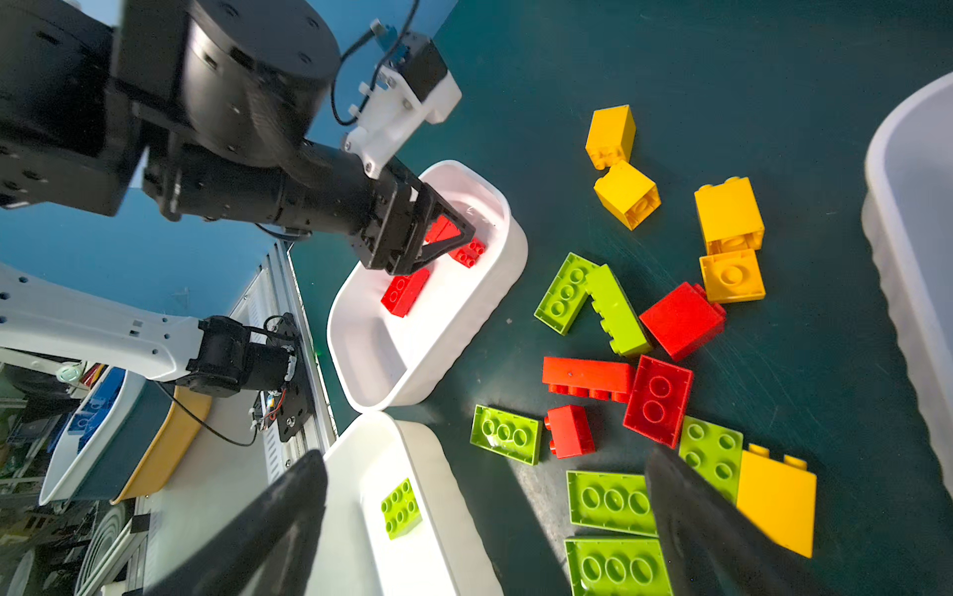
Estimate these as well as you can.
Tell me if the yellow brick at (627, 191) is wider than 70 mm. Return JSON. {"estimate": false}
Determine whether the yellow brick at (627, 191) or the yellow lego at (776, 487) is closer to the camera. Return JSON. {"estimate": "yellow lego"}
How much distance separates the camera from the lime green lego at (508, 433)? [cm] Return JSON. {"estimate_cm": 29.2}
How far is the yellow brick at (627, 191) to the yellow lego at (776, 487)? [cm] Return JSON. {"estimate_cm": 20.1}
